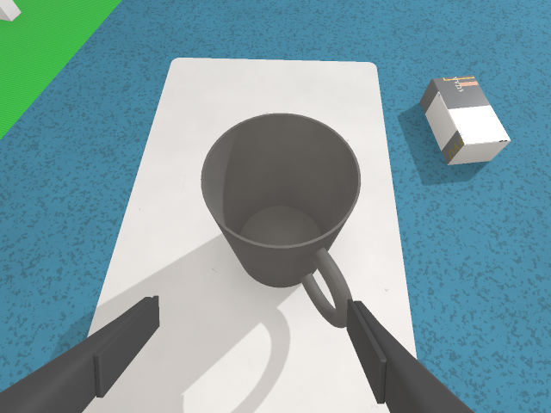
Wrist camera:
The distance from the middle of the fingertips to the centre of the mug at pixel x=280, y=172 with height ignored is 78 millimeters.
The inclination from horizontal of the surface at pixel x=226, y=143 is 87°.
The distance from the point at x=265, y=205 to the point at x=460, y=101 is 216 millimeters.
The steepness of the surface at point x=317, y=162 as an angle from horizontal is 87°.
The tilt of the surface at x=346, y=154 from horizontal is 86°.
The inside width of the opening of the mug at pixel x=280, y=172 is 85 millimeters.
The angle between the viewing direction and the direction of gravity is 27°.
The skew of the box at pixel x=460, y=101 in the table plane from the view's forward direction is 5°.
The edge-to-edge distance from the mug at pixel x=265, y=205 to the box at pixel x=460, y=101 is 145 millimeters.
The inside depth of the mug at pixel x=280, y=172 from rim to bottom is 111 millimeters.
